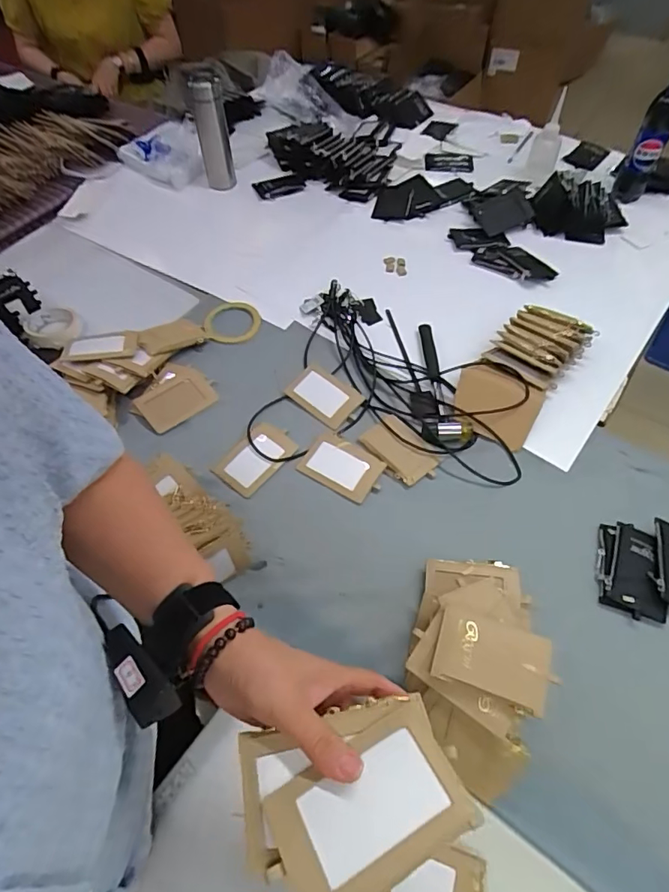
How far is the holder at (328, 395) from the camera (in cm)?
78.8
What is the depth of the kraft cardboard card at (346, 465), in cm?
71.4
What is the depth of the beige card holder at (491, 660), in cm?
49.6
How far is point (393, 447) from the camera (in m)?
0.723
